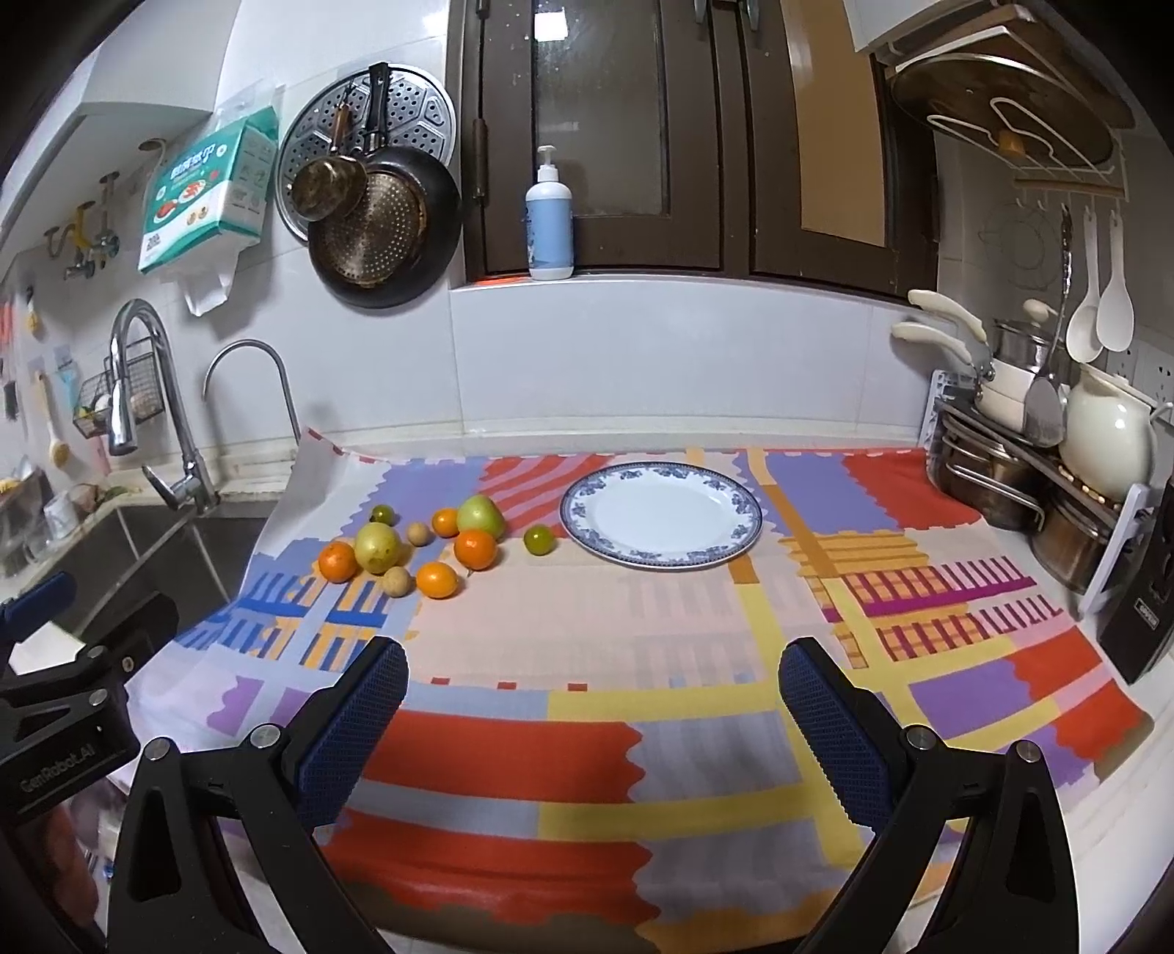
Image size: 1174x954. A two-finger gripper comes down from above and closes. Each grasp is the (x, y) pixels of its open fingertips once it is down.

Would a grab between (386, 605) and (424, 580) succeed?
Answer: No

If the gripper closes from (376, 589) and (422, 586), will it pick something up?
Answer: No

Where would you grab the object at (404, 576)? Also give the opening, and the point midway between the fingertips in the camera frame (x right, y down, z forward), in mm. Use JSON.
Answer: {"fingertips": [[379, 597], [418, 577]], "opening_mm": 43, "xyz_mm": [-178, 75, 383]}

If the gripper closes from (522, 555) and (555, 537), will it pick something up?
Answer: Yes

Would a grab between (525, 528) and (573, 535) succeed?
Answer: No

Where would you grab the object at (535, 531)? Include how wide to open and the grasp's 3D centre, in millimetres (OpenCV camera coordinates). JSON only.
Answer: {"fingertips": [[514, 542], [564, 550]], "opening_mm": 53, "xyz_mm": [-53, 40, 439]}

